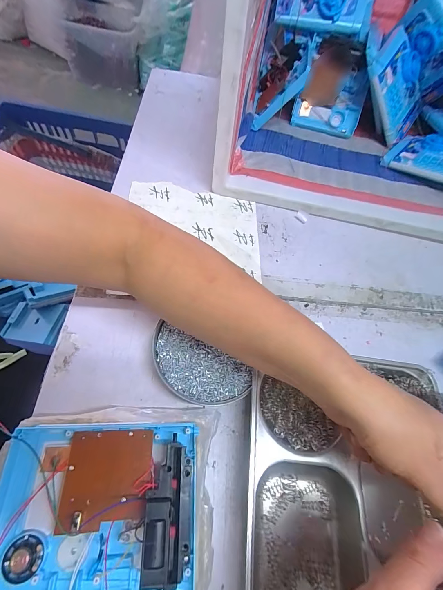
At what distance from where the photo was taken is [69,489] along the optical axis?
0.235 meters

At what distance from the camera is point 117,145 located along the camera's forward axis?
1.025m

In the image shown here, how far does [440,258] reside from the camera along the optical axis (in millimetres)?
461

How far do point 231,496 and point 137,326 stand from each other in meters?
0.216

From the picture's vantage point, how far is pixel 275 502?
277 millimetres

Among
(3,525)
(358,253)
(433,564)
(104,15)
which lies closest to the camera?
(433,564)

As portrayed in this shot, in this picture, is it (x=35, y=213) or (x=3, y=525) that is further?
(x=3, y=525)

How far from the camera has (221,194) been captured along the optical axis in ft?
1.563

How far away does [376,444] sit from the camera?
0.193 meters

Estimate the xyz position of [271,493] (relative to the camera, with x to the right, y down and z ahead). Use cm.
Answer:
(5.1, 20.3, 28.0)

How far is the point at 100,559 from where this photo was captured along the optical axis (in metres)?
0.223

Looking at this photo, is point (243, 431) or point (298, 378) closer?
point (298, 378)

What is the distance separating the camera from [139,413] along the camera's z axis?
0.909 ft

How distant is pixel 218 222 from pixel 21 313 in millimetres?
587

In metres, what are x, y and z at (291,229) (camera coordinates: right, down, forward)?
(0.118, -0.109, 0.459)

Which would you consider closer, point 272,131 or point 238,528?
point 238,528

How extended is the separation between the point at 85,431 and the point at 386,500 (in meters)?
0.315

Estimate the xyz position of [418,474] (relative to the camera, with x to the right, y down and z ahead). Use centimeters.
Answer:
(13.2, 12.0, 18.4)

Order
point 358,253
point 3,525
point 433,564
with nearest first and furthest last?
1. point 433,564
2. point 3,525
3. point 358,253

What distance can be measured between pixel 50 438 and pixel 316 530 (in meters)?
0.274

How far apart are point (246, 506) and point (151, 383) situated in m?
0.160

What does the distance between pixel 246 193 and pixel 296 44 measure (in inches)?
13.59

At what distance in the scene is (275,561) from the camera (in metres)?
0.258
